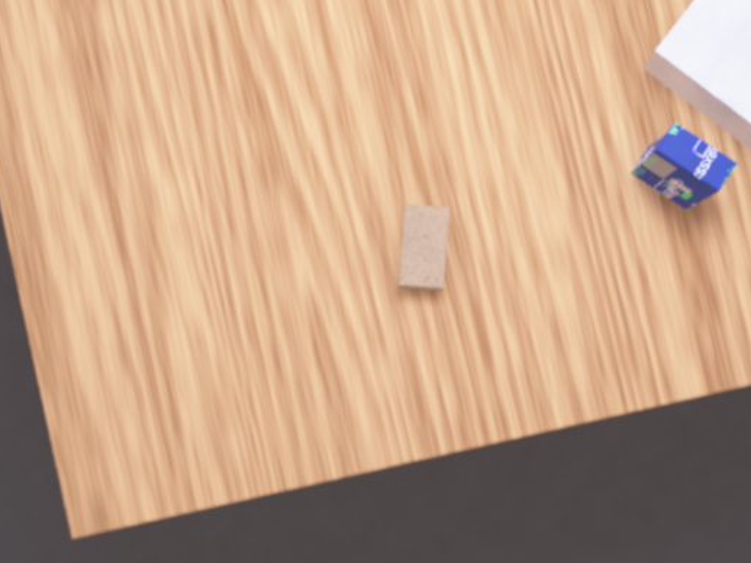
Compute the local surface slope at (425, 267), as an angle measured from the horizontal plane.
0 degrees.
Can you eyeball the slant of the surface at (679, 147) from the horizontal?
0 degrees.
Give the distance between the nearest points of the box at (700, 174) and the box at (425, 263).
14.9 centimeters.
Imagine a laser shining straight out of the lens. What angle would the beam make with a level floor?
84 degrees.
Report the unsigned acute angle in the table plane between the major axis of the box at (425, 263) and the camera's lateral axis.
86 degrees.
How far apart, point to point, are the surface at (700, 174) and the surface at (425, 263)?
21.0 centimeters.
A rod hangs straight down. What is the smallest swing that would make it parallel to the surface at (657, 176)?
0 degrees.
